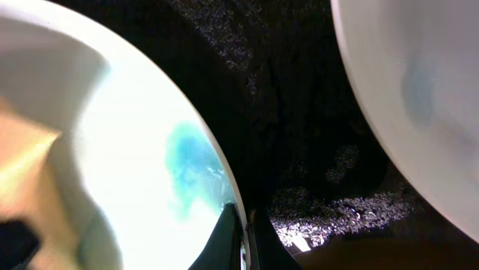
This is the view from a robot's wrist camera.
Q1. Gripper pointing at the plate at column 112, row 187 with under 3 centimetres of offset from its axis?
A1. No.

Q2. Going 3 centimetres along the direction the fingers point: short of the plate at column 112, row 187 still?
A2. No.

